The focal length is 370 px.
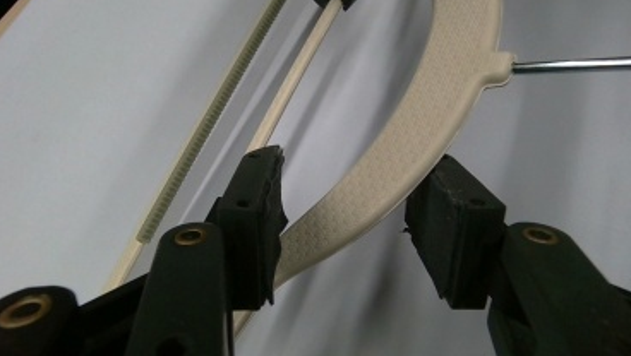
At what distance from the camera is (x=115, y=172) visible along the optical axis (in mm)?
204

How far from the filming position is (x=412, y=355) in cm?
12.0

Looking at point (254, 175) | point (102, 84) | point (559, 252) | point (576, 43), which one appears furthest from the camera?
point (102, 84)

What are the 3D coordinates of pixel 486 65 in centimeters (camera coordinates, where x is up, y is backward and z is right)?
(2.9, -9.3, 4.3)

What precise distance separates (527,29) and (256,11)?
0.15 m

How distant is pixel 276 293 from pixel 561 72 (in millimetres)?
144

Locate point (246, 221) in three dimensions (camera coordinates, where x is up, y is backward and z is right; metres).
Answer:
(-0.009, -0.077, -0.014)

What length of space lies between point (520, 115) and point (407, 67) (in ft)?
0.18

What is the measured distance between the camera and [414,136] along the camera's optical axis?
0.293 ft

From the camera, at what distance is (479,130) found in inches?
5.84

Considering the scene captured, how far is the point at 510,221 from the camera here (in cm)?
12.9

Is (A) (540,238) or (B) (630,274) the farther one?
(B) (630,274)

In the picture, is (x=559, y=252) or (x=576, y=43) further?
(x=576, y=43)

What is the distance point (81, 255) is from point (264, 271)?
0.488ft

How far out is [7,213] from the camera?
21.8cm

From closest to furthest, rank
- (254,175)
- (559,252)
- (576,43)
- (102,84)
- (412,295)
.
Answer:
(559,252) → (254,175) → (412,295) → (576,43) → (102,84)

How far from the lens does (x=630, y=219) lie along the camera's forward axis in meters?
0.12

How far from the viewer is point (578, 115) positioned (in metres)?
0.14

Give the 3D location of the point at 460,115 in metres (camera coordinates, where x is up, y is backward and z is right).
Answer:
(0.016, -0.094, 0.037)

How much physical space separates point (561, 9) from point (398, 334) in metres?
0.16

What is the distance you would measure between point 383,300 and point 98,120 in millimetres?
201

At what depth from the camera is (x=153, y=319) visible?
0.180 feet

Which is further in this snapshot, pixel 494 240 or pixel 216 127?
pixel 216 127
